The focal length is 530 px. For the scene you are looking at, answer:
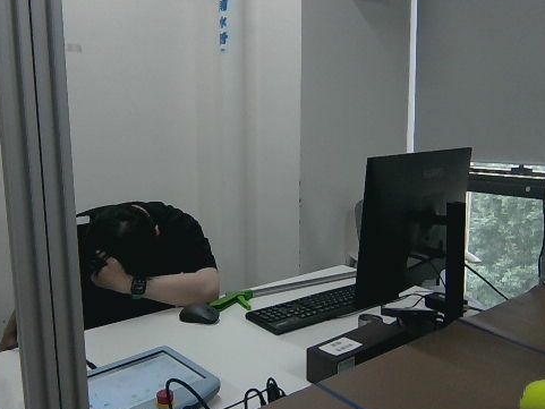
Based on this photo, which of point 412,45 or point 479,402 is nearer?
point 479,402

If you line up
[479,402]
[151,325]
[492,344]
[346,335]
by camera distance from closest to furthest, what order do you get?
[479,402], [492,344], [346,335], [151,325]

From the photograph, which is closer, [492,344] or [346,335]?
[492,344]

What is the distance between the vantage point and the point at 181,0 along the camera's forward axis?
2.605 m

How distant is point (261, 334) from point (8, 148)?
2.904ft

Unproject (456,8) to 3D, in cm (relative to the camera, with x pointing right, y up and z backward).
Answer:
(91.6, 98.0, -264.6)

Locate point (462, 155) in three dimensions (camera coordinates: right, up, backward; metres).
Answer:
(0.483, 0.124, -1.349)

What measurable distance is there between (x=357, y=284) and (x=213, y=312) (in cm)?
46.6

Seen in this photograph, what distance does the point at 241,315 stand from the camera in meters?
1.404

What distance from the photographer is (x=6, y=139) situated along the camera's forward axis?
19.98 inches

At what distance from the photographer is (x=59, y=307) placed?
547 mm

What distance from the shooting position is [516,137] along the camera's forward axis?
2.520 metres

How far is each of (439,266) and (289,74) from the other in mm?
1367

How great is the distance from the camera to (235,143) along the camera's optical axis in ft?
8.690

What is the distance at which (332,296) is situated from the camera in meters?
1.489

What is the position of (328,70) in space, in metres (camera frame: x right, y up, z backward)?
(0.260, 0.628, -2.474)

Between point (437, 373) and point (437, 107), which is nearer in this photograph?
point (437, 373)

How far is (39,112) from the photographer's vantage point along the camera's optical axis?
1.683 ft

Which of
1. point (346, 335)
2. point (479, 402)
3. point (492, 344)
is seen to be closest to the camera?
point (479, 402)

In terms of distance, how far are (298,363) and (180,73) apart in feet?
6.202

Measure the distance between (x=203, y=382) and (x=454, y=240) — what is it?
0.632m

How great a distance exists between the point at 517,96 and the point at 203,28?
156.6 centimetres

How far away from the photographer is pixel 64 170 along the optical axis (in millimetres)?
534
